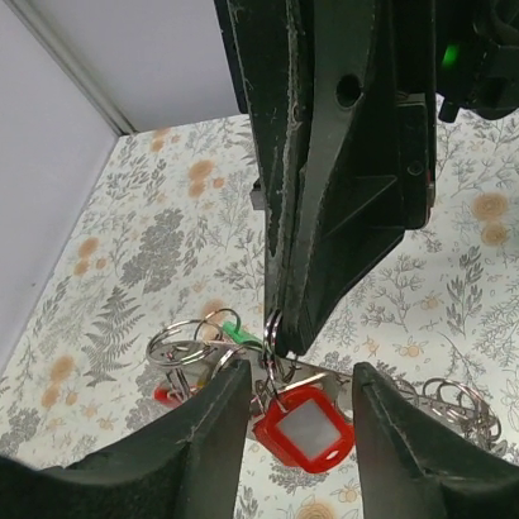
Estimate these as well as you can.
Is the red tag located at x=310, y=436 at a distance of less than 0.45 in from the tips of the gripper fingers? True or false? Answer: false
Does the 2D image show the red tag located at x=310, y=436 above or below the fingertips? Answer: below
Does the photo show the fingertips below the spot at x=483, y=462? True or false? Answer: false
